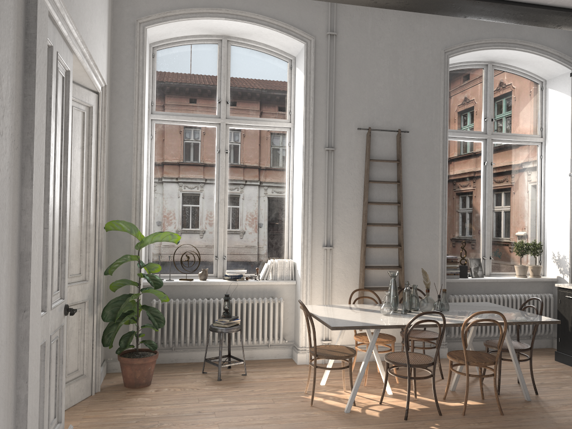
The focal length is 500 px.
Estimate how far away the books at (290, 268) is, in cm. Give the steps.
Edges: (290, 259), (290, 280)
True size ≈ 25.2 cm
Apparent size = 280 - 259 = 21 px
Distance from the camera = focal length · true size / apparent size = 500 · 25.2 / 21 = 600.0 cm
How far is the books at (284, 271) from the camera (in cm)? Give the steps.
Edges: (284, 259), (284, 280)
True size ≈ 25.4 cm
Apparent size = 280 - 259 = 21 px
Distance from the camera = focal length · true size / apparent size = 500 · 25.4 / 21 = 604.8 cm
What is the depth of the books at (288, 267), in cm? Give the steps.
Edges: (288, 259), (287, 280)
True size ≈ 24.9 cm
Apparent size = √((288 - 287)² + (280 - 259)²) = 21 px
Distance from the camera = focal length · true size / apparent size = 500 · 24.9 / 21 = 592.9 cm
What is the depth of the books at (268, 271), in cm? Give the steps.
Edges: (270, 259), (266, 280)
True size ≈ 25.2 cm
Apparent size = √((270 - 266)² + (280 - 259)²) = 21 px
Distance from the camera = focal length · true size / apparent size = 500 · 25.2 / 21 = 600.0 cm
